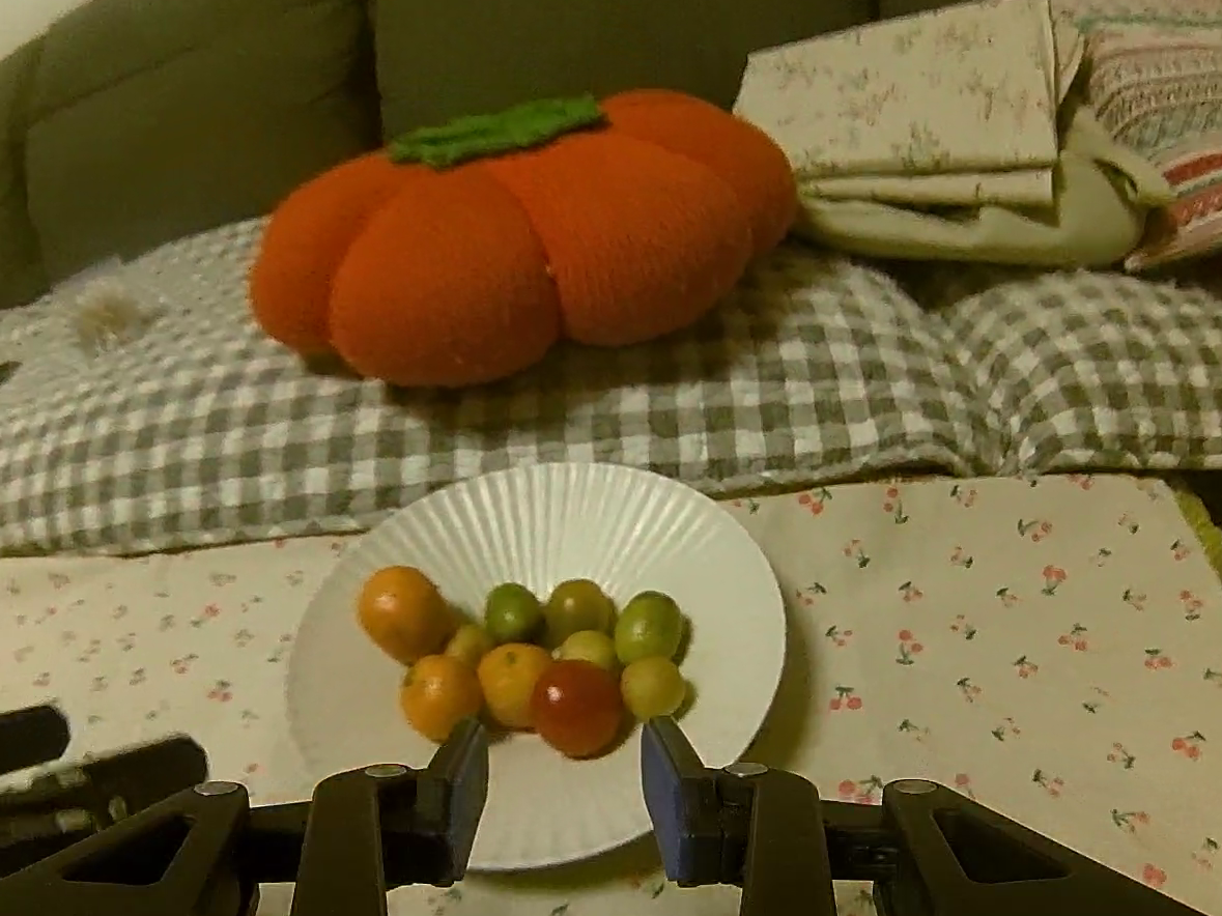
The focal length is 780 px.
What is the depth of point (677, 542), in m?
0.355
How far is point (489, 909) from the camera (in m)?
0.271
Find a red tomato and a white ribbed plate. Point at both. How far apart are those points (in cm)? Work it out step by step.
Red tomato: at (577, 709), depth ≈ 28.9 cm
White ribbed plate: at (668, 530), depth ≈ 35.9 cm
Offset in the image plane ≈ 8.2 cm
Depth offset = 35.9 - 28.9 = 7.0 cm
Straight-line distance = sqrt(offset in the image plane^2 + depth offset^2) = sqrt(8.2^2 + 7.0^2) = 10.8 cm
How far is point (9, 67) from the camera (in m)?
0.830
